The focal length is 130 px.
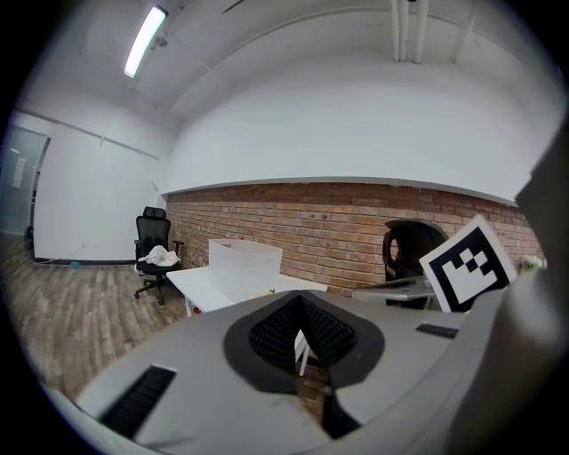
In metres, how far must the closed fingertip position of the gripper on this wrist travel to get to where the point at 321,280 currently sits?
0.820

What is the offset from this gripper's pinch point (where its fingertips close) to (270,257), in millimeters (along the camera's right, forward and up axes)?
(-102, 473, -96)

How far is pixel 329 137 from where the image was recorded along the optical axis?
2.538ft

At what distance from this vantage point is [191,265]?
1441 millimetres

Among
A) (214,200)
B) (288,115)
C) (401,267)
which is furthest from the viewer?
(214,200)

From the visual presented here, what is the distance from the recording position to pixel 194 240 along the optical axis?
1.450 metres

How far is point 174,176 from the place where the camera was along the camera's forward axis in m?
1.677

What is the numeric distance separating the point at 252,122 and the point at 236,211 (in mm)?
871

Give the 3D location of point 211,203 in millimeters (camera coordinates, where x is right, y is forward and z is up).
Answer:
(-908, 1373, 225)

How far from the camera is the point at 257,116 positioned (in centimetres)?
105.8

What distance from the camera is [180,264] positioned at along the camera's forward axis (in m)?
1.559

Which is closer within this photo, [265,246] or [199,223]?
[265,246]

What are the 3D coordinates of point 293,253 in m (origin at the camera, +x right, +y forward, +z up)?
(0.015, 0.934, -0.212)

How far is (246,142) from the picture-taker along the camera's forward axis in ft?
3.492

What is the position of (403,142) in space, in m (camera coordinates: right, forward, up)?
(0.666, 0.591, 0.488)

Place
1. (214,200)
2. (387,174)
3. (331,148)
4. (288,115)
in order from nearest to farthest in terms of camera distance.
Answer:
(387,174) → (331,148) → (288,115) → (214,200)

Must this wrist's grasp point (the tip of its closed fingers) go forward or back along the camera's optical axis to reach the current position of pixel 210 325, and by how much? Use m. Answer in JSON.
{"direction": "back", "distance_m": 0.057}

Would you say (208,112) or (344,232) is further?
(208,112)

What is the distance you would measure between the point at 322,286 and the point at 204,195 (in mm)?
1609

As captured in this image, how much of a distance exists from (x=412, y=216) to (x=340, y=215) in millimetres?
455

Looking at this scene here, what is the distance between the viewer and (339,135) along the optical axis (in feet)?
2.457

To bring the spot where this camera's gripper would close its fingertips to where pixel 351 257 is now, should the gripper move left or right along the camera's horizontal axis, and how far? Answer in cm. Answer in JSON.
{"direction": "right", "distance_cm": 36.5}

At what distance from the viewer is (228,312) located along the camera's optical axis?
6.9 centimetres

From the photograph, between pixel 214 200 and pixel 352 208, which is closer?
pixel 352 208

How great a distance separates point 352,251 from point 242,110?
1744mm

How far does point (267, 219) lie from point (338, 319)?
3.334ft

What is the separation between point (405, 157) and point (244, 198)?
49.08 inches
